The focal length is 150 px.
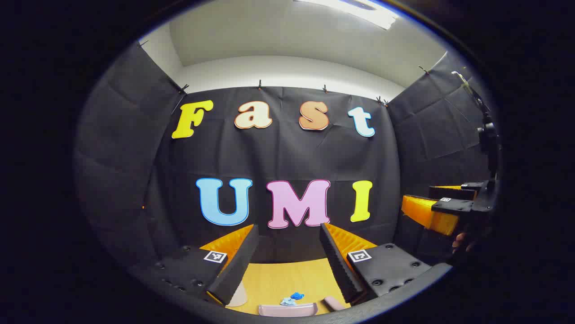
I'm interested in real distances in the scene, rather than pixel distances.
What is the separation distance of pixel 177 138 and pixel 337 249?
115.5cm

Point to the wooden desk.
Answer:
(287,276)

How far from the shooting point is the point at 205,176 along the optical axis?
785 millimetres

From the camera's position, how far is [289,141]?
0.915 meters

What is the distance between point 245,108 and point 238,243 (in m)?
1.032

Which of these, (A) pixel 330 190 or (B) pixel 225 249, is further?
(A) pixel 330 190

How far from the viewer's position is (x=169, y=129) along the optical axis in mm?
829

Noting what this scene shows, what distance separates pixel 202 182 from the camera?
30.14 inches

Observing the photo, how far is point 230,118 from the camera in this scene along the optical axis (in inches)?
35.94

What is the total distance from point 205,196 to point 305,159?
67.4 cm

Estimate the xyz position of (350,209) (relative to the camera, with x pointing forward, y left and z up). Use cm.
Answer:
(83.4, -41.6, -33.8)

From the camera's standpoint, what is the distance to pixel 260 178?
32.89 inches

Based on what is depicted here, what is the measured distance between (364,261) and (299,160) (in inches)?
33.08

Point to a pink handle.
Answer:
[333, 302]

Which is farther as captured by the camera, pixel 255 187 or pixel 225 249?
pixel 255 187

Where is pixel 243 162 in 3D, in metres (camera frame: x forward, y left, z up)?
(0.846, 0.264, 0.011)

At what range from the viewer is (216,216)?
0.727 metres

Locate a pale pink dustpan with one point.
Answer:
(287, 309)

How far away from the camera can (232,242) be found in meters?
0.093

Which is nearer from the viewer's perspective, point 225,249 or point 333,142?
point 225,249
